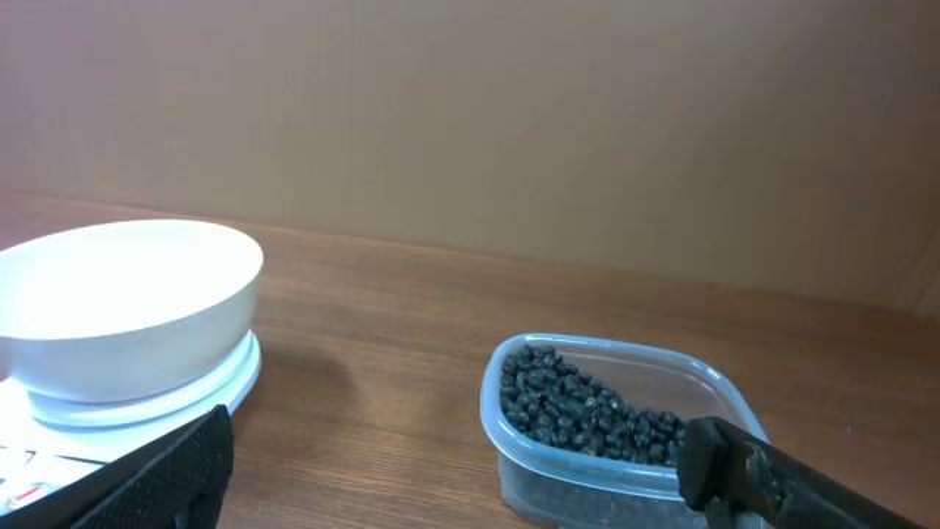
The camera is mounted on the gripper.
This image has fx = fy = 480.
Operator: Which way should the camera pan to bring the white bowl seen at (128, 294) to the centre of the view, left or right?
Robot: Left
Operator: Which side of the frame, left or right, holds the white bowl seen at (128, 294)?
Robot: Left
